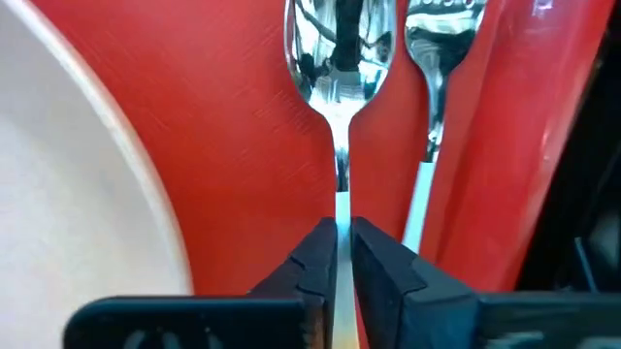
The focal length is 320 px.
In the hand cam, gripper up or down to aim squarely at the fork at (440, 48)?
Up

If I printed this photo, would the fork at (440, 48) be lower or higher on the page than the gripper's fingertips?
Higher

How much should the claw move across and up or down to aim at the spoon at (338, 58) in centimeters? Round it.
0 centimeters to the left, then 6 centimeters up

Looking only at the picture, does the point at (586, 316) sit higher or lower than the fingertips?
Lower

